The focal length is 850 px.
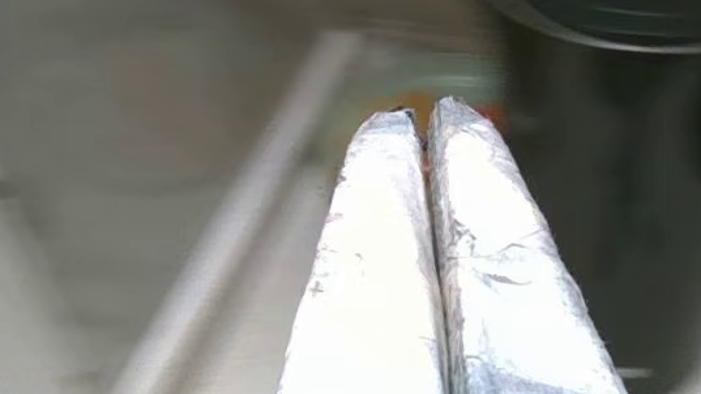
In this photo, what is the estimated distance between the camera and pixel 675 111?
33.3cm

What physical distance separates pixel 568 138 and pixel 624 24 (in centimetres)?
5.6

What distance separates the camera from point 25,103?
13.34 inches

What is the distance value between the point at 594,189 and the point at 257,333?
0.24m

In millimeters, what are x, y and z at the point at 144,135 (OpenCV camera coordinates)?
(-106, -32, 434)

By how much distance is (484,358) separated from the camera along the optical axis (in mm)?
85

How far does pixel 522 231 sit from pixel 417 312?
0.060ft

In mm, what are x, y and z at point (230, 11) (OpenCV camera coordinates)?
(-72, -113, 509)

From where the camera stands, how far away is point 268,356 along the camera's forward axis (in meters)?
0.51

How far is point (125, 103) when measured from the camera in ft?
1.35

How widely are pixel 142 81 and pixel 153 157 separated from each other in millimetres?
43

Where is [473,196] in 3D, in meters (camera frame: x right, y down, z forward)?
(0.015, 0.000, 0.106)

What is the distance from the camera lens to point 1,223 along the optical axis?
33.4 cm

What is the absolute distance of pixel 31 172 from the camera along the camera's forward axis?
34.8 centimetres

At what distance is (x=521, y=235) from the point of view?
0.330 feet

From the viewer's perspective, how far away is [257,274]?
21.80 inches

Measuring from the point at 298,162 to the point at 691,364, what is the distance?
0.29 meters
